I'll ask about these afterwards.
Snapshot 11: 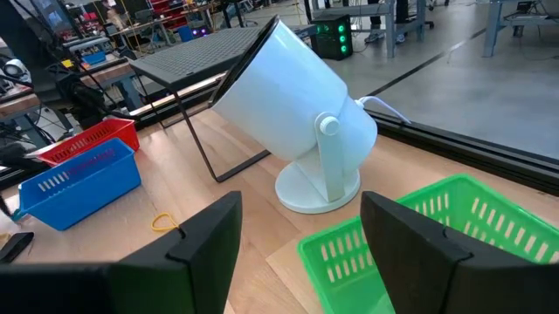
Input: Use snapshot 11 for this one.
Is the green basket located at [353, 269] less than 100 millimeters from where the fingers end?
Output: no
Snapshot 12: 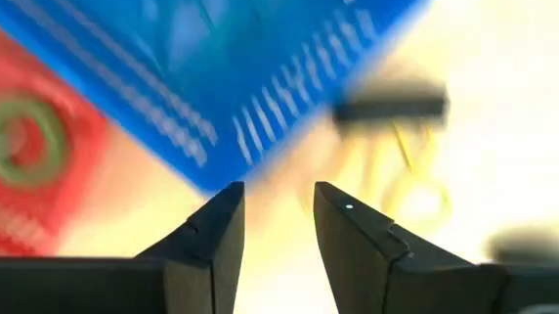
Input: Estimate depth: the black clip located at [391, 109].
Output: 166 millimeters or so.
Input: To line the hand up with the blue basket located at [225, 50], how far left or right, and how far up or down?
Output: Move the gripper 22 millimeters left and 44 millimeters up.
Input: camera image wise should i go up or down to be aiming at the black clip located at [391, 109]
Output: Head up to aim at the black clip located at [391, 109].
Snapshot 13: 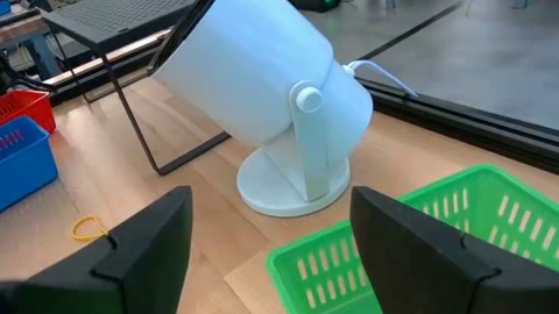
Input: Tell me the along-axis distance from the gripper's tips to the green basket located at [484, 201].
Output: Still 110 millimeters.
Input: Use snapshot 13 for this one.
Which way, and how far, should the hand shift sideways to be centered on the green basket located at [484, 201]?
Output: Should be 141 millimeters right.
